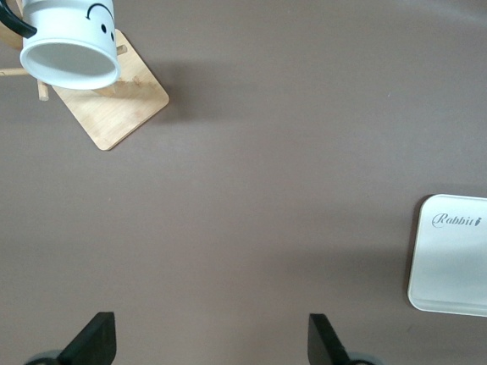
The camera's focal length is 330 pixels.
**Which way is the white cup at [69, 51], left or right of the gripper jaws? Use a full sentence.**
With the gripper as reference, the white cup at [69, 51] sits to the left.

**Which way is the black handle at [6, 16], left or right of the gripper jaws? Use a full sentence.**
With the gripper as reference, the black handle at [6, 16] sits to the left.

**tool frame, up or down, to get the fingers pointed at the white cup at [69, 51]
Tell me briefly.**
Move up.

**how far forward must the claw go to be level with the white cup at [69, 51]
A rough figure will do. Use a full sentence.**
Moving straight along its axis, the tool tip reaches the level of the white cup at [69, 51] after 0.17 m.

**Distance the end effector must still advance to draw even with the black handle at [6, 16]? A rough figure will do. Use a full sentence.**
Counting only the direction the gripper points, the black handle at [6, 16] is ahead of the jaw tips by 0.13 m.

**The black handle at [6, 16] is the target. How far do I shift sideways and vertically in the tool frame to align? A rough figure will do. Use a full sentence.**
It's 0.18 m left and 0.21 m up in the gripper's frame.

